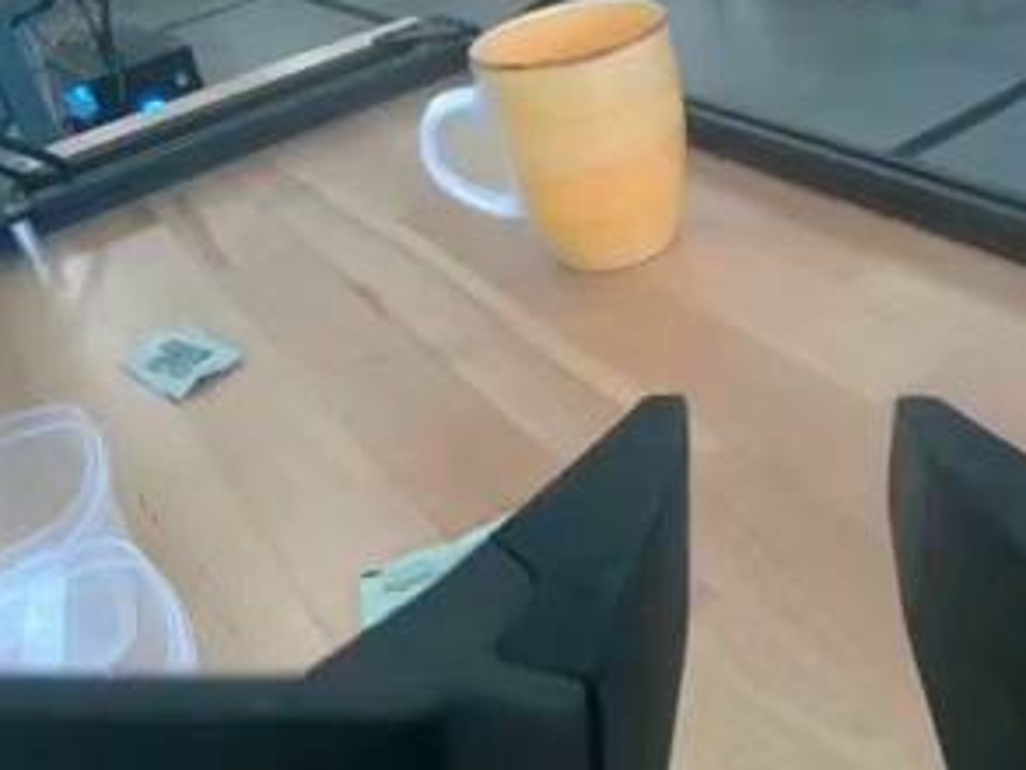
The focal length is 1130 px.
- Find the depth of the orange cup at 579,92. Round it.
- 0.47 meters
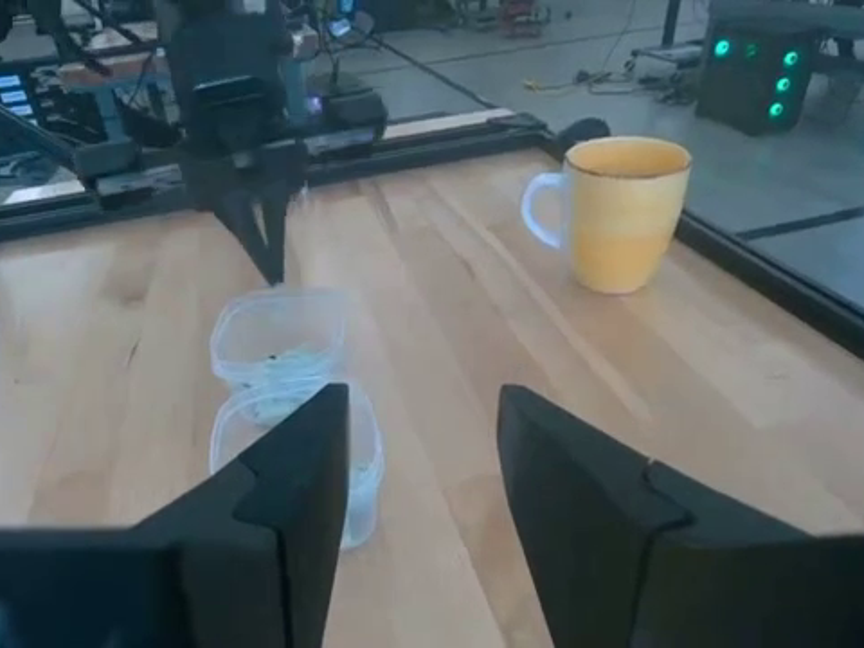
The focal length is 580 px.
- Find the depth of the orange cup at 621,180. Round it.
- 0.41 meters
